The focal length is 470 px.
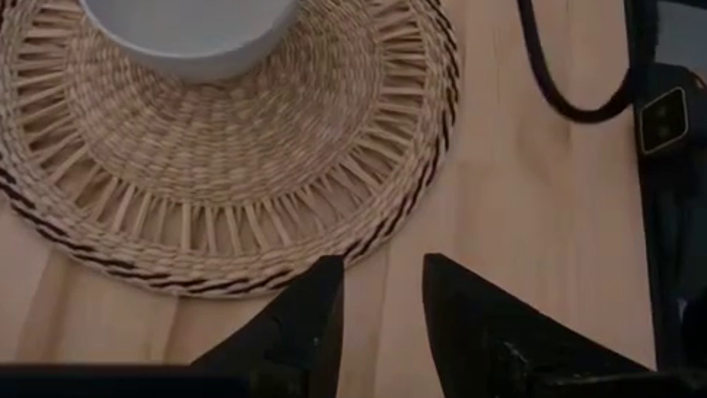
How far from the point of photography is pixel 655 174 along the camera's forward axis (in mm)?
386

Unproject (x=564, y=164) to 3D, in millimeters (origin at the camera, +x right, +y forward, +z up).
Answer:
(173, 388, 29)

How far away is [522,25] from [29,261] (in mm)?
441

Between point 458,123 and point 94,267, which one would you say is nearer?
point 94,267

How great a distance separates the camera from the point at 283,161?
1.177 feet

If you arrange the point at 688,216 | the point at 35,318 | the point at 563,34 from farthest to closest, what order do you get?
the point at 563,34
the point at 688,216
the point at 35,318

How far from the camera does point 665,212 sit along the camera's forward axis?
1.253 feet

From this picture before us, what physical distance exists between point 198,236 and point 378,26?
231 mm

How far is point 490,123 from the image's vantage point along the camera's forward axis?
0.394 meters

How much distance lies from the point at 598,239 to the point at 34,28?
47.9cm

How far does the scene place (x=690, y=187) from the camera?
378mm

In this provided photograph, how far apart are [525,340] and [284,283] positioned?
27.5 cm

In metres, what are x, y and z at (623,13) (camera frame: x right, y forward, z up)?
(0.258, 0.450, 0.177)

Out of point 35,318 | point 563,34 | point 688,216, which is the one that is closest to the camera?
point 35,318

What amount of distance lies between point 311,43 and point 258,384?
38.9 cm

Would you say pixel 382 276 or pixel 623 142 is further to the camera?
pixel 623 142

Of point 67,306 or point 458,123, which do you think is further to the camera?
point 458,123

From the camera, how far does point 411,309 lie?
335 mm

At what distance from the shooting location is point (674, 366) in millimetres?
343

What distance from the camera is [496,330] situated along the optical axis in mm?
69

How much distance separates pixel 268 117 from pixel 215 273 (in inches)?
4.98

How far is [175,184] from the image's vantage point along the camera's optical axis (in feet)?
1.117

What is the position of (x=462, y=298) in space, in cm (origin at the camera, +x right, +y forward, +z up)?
(1.9, 8.1, -1.7)
